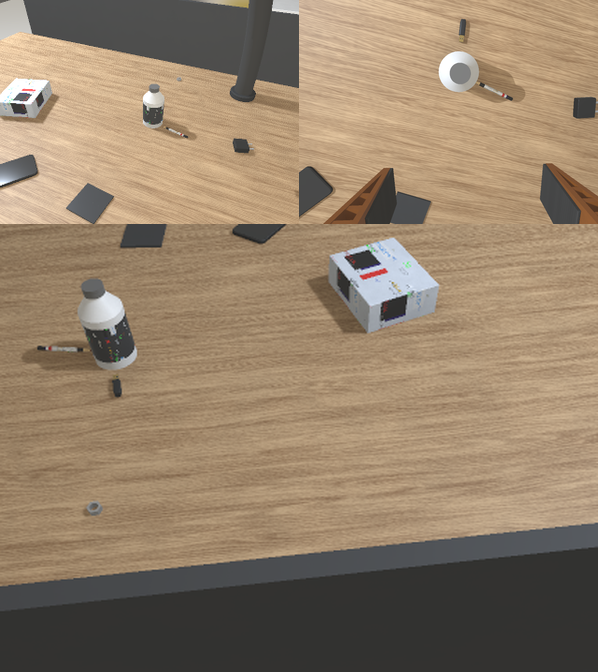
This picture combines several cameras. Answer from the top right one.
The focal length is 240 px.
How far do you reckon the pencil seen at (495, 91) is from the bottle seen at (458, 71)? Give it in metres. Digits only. 0.153
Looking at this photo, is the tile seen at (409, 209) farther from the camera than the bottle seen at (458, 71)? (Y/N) Y.
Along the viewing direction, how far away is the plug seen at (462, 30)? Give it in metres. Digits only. 0.437
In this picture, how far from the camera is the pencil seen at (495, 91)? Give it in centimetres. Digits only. 46.6
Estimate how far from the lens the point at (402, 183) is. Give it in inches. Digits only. 20.3
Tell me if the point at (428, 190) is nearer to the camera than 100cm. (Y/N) Y.
